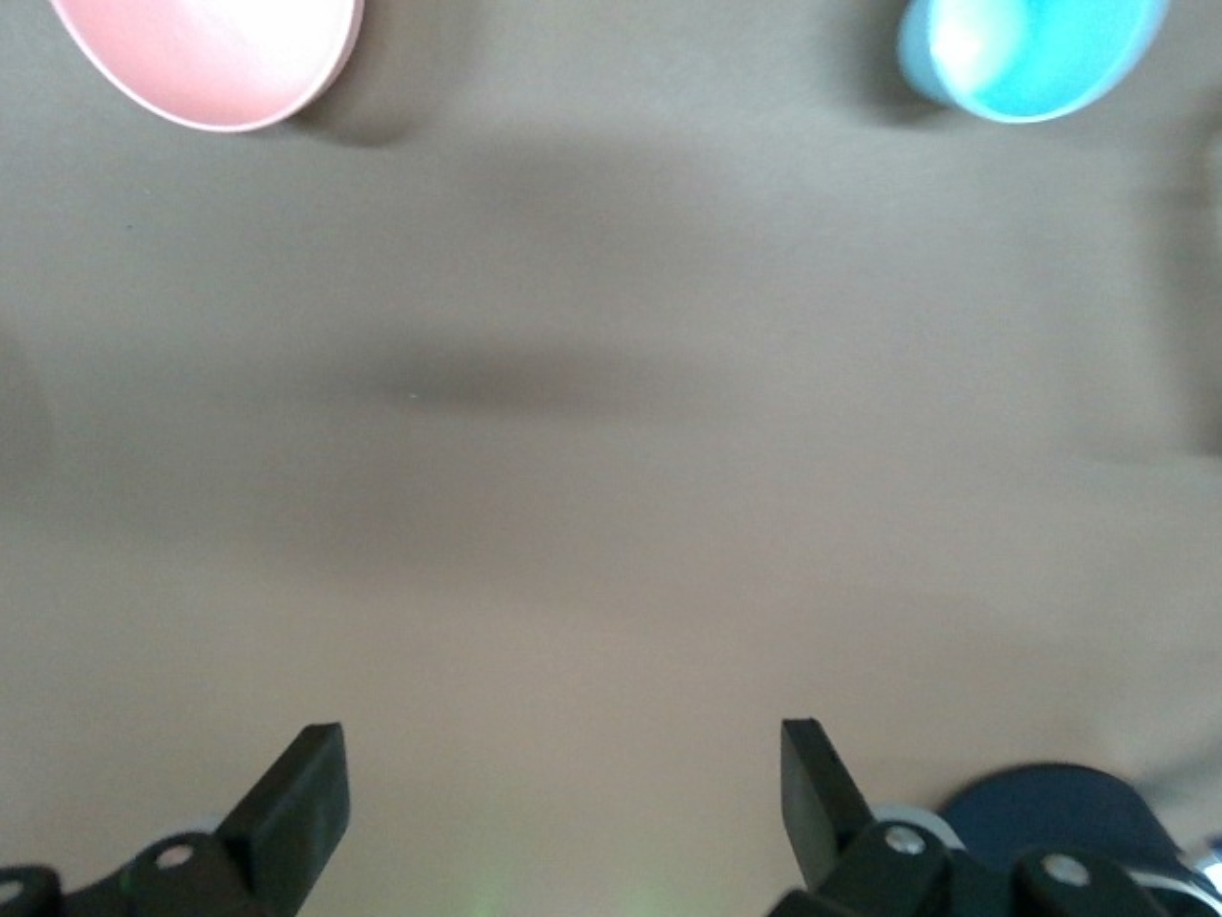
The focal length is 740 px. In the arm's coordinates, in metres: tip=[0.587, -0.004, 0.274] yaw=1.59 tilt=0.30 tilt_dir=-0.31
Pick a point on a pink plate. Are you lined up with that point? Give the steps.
Pink plate: pixel (214, 65)
Where the gripper would land: (639, 377)
Offset right in the picture: about -0.205 m
Offset up in the picture: about 0.159 m
Picture right, in the arm's axes = (cos(yaw), sin(yaw)) = (cos(1.59), sin(1.59)) = (-0.019, 1.000)
Picture up, in the arm's axes = (-sin(yaw), cos(yaw)) = (-1.000, -0.019)
Move = offset right * picture right + offset up * picture up = -0.205 * (-0.019, 1.000) + 0.159 * (-1.000, -0.019) = (-0.155, -0.208) m
New position = tip + move = (0.587, -0.004) + (-0.155, -0.208) = (0.432, -0.212) m
Length of the move = sqrt((-0.155)^2 + (-0.208)^2) = 0.259 m
Lined up (within 0.02 m)? 0.259 >= 0.02, so no
